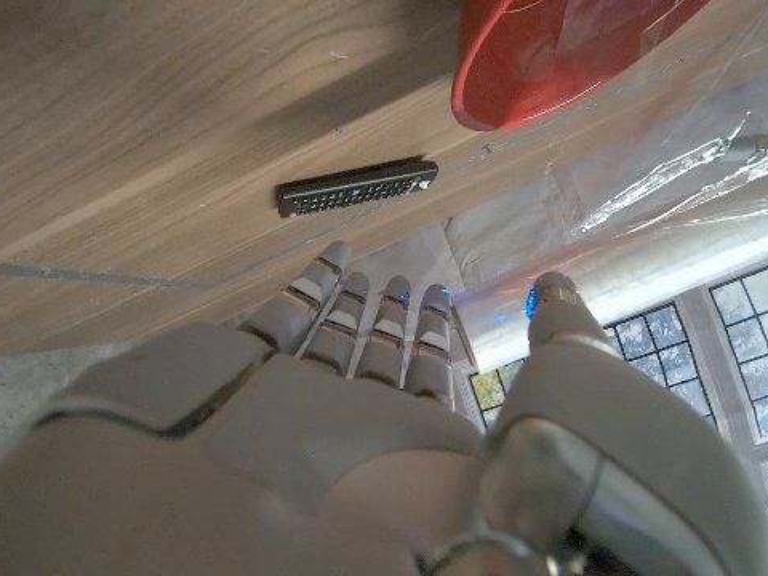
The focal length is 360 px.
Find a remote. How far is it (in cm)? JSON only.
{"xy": [357, 189], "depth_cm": 34.6}
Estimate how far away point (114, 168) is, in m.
0.218
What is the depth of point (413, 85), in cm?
26.1
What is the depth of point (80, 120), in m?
0.178
